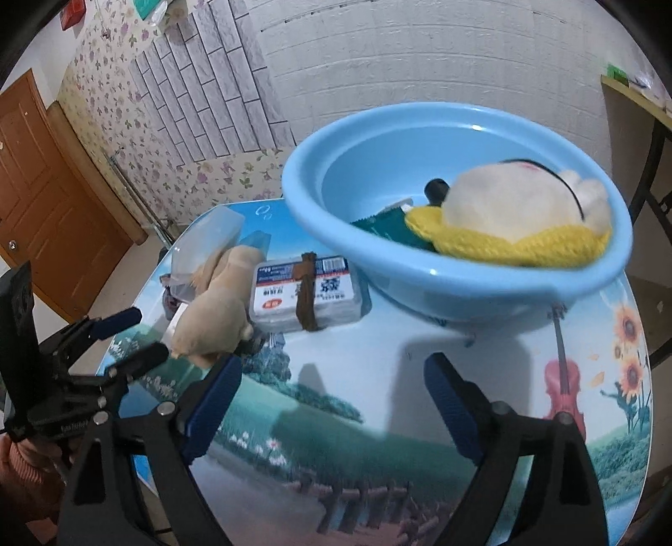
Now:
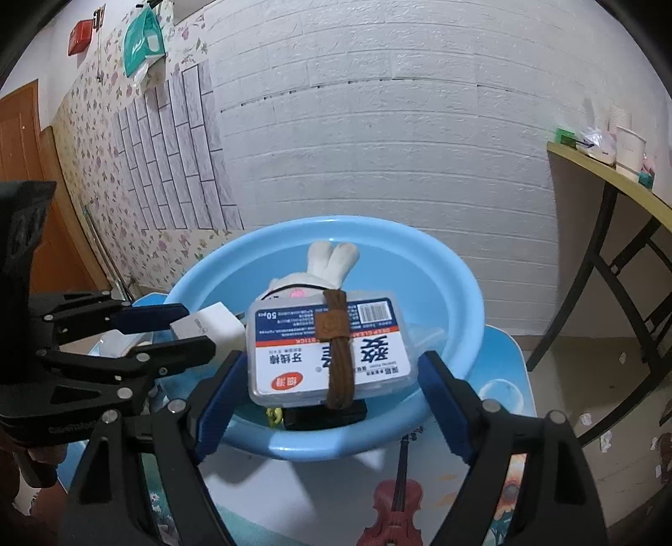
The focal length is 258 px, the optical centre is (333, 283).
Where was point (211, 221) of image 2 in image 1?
[258, 142]
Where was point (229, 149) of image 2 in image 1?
[275, 66]
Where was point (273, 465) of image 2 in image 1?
hidden
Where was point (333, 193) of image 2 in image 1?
[395, 102]
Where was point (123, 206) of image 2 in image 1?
[153, 148]
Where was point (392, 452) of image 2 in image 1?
[546, 333]
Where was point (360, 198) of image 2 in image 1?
hidden
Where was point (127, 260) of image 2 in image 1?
[162, 202]
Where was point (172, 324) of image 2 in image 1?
moved
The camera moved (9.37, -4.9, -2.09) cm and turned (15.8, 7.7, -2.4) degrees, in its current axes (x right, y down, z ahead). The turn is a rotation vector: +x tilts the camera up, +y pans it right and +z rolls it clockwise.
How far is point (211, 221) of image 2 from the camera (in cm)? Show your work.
In image 1: (258, 142)
Lens distortion: too large to triangulate
Depth by eye ≈ 84.2 cm
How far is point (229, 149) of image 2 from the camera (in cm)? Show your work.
In image 1: (275, 66)
Lens distortion: too large to triangulate
Depth by eye ≈ 64.8 cm
